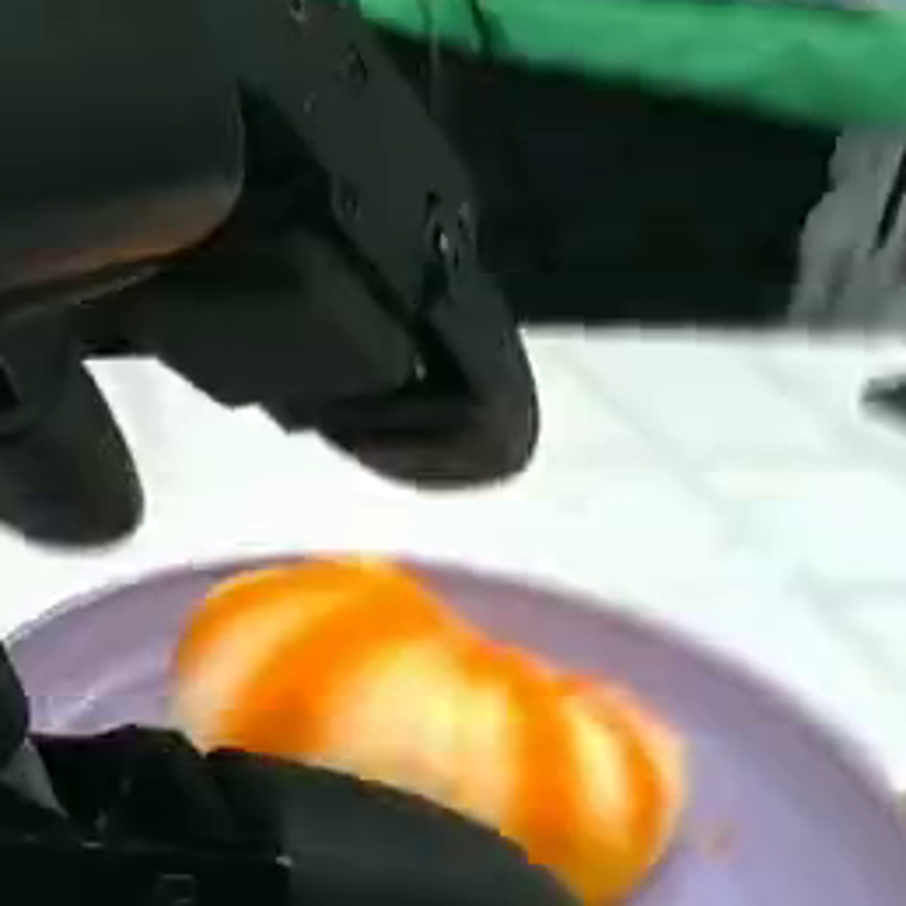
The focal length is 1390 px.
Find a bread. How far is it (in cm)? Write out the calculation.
Pixel: (330, 662)
Endpoints: (201, 613), (676, 818)
Span in the image = √((676 - 201)² + (818 - 613)²) = 517 px
Real span ≈ 10.3 cm
Depth = focal length × real span / span in the image = 1390 × 10.3 / 517 = 27.7 cm
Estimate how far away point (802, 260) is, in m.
0.942
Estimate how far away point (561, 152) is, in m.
0.866
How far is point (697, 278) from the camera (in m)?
0.934
